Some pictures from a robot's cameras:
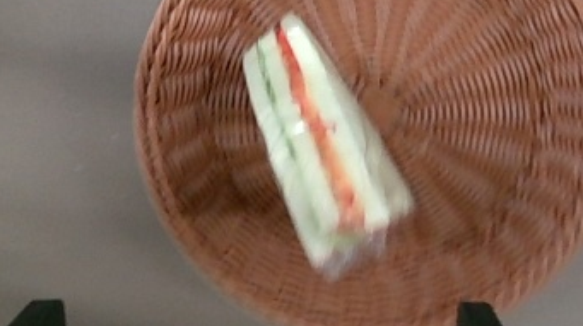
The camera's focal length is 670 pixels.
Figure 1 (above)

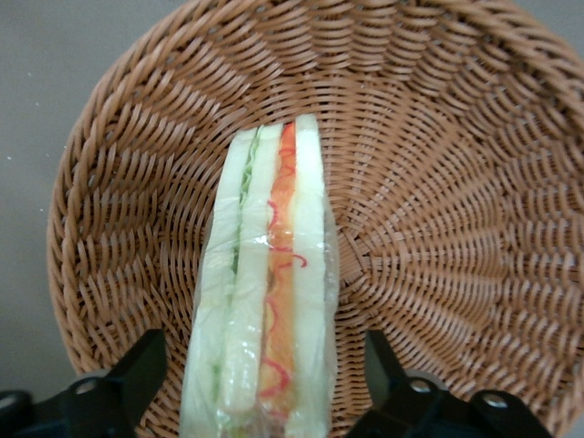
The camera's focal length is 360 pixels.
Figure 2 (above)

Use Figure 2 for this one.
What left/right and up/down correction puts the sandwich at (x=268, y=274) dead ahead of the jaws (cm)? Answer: 0.2 cm right, 3.8 cm up
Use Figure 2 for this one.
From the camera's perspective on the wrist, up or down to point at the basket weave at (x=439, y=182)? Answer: up
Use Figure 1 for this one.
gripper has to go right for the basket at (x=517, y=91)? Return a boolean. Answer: true
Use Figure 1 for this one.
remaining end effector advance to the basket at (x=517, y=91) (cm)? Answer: 27.2 cm
